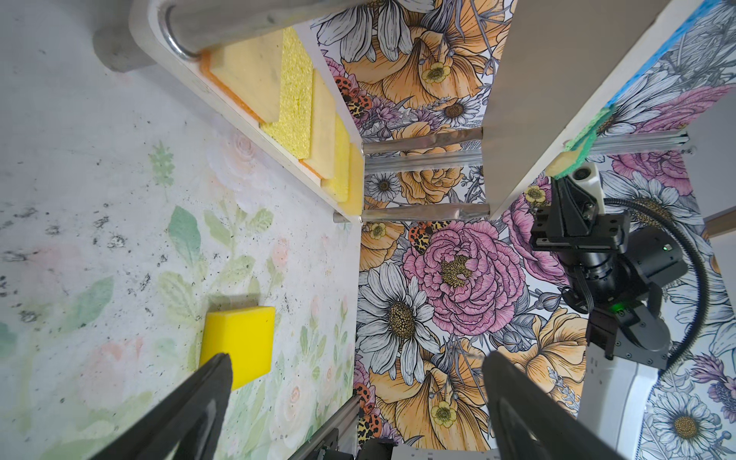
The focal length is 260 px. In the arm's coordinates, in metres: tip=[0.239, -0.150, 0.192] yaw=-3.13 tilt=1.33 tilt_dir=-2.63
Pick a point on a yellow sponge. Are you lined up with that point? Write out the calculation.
Yellow sponge: pixel (239, 331)
Spot straight below the gripper: (38, 319)
Gap right in the picture ~ 0.130 m
Gap up in the picture ~ -0.052 m
Picture right, in the arm's axes = (cos(yaw), sin(yaw)) = (cos(-3.13), sin(-3.13)) = (-1.000, -0.012)
Picture up, in the arm's axes = (-sin(yaw), cos(yaw)) = (0.012, -1.000)
Move = gap right * picture right + gap up * picture up = 0.130 * (-1.000, -0.012) + (-0.052) * (0.012, -1.000) = (-0.131, 0.050) m
Target = tip + move = (0.239, -0.150) + (-0.131, 0.050) = (0.108, -0.100) m
Distance to move = sqrt((-0.131)**2 + 0.050**2) = 0.140 m
Lined up (within 0.02 m)? 0.140 >= 0.02, so no
